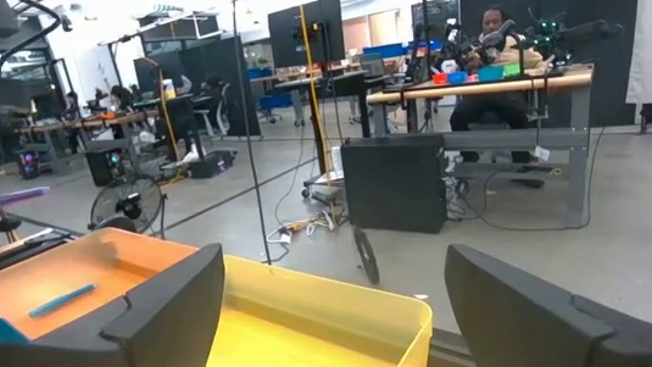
The camera is separated from the spot at pixel column 329, row 267 by two hundred thirty centimetres.
Seen from the camera, the spot at pixel column 280, row 262 lies at a depth of two hundred forty-three centimetres.
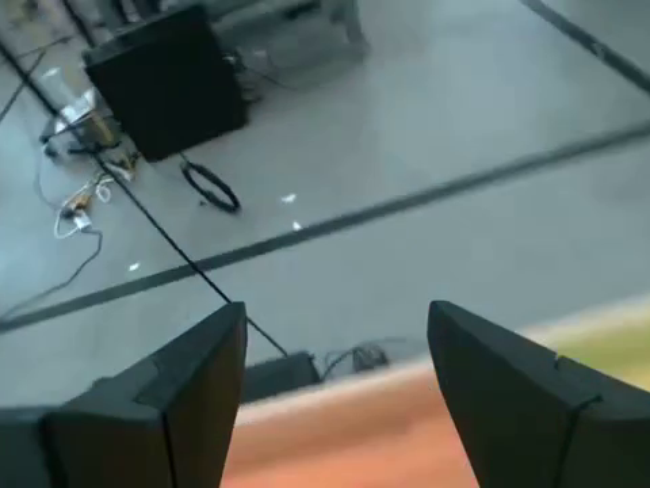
The camera is separated from the spot at pixel column 56, row 236 by two hundred thirteen centimetres.
Seen from the camera, the spot at pixel column 251, row 117 lies at a depth of two hundred thirty-eight centimetres.
